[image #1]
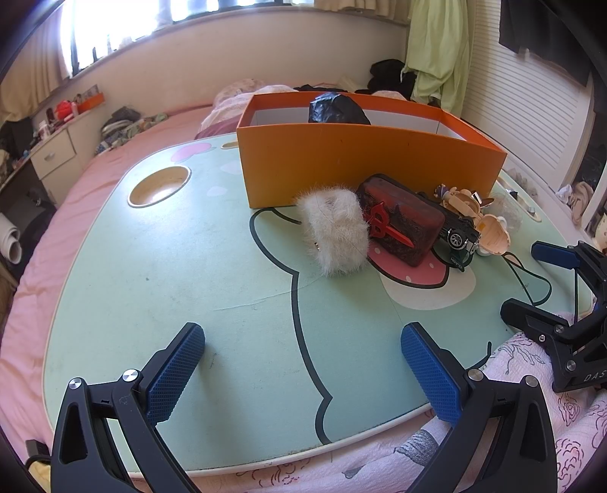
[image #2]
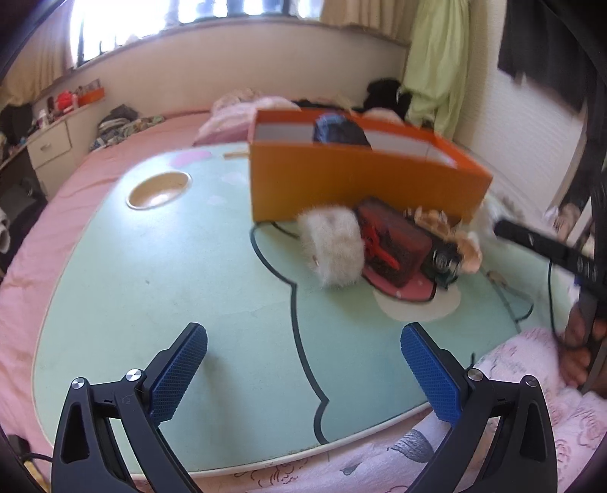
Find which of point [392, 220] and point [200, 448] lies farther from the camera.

Point [392, 220]

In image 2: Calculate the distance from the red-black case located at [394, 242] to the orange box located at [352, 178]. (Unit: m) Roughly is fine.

0.07m

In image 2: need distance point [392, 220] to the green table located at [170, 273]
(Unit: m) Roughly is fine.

0.17m

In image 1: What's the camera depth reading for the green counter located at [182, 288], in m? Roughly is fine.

0.14m

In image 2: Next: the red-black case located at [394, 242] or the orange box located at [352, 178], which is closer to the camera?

The red-black case

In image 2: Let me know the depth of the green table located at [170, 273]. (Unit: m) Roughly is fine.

0.16m

